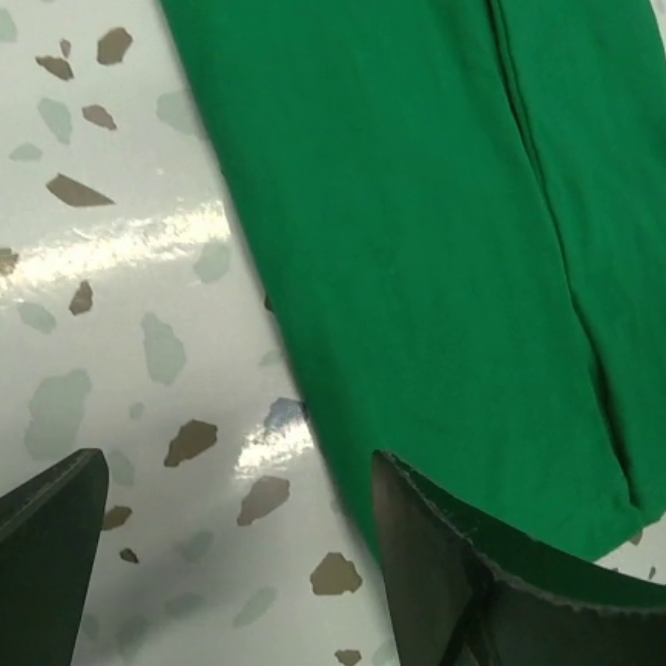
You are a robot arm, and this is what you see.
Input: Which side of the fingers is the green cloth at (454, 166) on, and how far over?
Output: 7.9 cm right
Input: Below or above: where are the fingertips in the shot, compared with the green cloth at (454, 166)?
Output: below
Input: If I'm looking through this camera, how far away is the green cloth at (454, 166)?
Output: 22.4 cm
